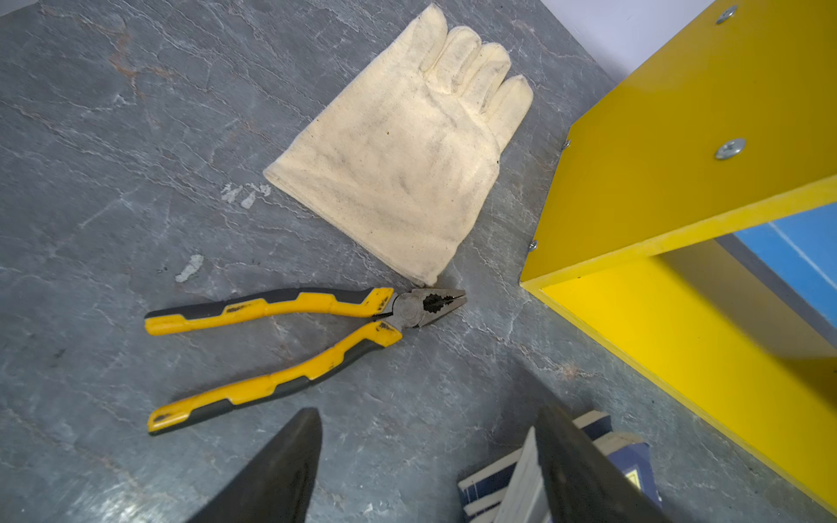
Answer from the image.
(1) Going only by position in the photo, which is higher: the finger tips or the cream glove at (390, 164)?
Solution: the cream glove at (390, 164)
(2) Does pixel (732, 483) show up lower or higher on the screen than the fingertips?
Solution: lower
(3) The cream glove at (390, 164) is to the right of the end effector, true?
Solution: no
